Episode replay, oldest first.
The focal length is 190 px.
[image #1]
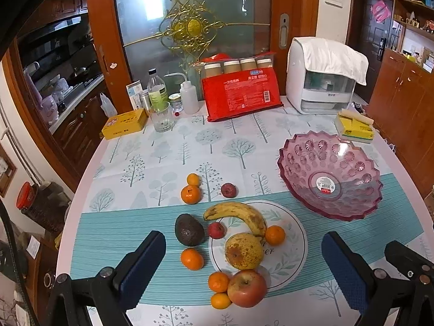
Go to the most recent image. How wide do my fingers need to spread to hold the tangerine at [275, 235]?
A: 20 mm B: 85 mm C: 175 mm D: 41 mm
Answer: D
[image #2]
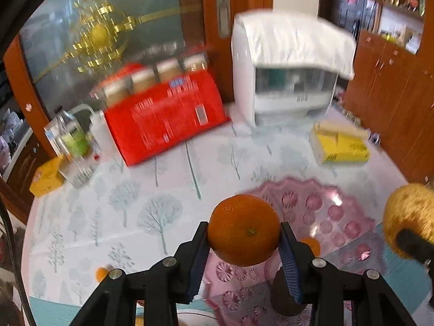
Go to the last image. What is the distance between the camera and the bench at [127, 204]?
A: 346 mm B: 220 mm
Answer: A
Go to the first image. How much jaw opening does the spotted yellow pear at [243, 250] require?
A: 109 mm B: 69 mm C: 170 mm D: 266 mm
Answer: B
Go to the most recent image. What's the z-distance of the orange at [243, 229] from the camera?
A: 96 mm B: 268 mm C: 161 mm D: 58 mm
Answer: A
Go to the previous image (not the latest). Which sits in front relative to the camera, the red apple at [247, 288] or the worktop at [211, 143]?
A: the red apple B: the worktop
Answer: A
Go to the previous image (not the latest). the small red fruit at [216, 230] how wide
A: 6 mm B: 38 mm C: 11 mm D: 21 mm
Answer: B
